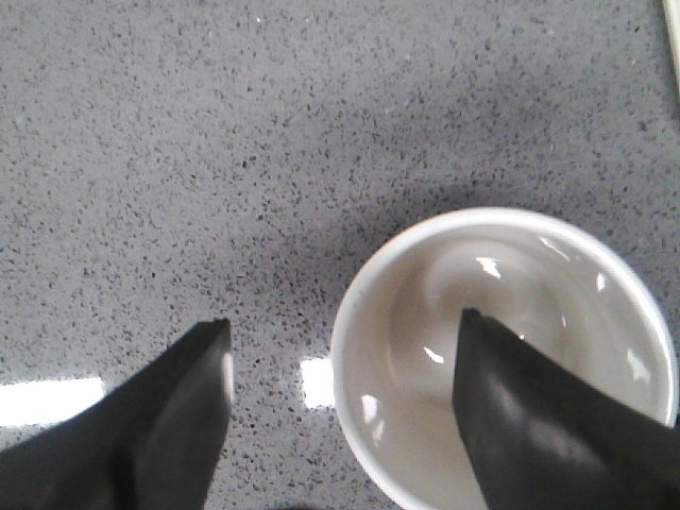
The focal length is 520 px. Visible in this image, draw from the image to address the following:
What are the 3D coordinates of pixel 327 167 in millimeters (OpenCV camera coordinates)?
(-6, -31, 253)

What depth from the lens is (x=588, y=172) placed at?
0.230 meters

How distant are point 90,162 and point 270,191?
100 mm

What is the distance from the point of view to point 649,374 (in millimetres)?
160

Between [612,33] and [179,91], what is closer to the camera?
[612,33]

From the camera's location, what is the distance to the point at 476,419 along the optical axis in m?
0.105

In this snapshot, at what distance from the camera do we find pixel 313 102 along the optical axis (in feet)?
0.842

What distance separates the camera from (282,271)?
254 mm

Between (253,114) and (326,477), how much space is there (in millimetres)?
178

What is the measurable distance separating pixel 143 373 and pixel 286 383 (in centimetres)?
16.8

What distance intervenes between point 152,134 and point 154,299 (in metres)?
0.085

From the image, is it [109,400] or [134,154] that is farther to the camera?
[134,154]

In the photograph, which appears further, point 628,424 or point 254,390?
point 254,390

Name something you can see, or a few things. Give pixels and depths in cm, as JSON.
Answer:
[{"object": "mug", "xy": [478, 282], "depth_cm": 23.1}]

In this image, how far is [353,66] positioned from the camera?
25.4 centimetres

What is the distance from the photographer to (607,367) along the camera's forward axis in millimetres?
185

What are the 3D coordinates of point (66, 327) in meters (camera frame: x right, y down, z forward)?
(-0.143, 0.050, 0.274)

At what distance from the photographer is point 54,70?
0.285m
